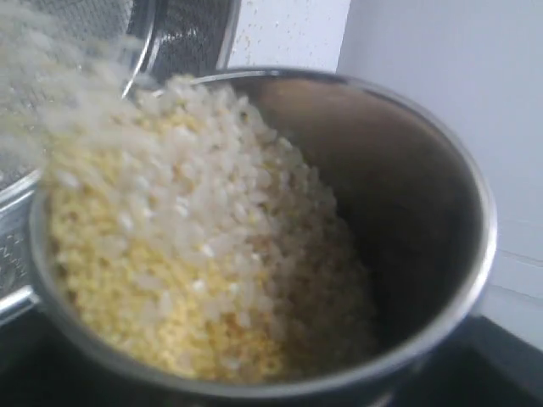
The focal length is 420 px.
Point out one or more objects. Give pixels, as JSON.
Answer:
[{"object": "sieve mesh", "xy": [191, 35]}]

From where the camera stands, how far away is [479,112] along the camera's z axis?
0.716m

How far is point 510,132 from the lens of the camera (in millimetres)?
704

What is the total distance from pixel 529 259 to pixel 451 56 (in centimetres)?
37.6

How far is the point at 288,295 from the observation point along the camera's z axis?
0.319 ft

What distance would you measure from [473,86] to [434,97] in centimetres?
6.3

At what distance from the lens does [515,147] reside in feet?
2.314

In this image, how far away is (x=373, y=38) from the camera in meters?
0.765

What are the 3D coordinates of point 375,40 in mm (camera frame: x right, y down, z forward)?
(191, -263, 764)

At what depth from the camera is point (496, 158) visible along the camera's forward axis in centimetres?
72.2

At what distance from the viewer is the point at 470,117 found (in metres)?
0.723

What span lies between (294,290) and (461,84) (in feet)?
2.375

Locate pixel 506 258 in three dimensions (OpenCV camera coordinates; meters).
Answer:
(0.417, 0.130, 0.747)

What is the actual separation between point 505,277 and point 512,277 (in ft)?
0.039

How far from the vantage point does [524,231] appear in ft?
2.380

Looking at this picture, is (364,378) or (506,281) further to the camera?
(506,281)

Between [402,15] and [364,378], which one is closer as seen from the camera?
[364,378]
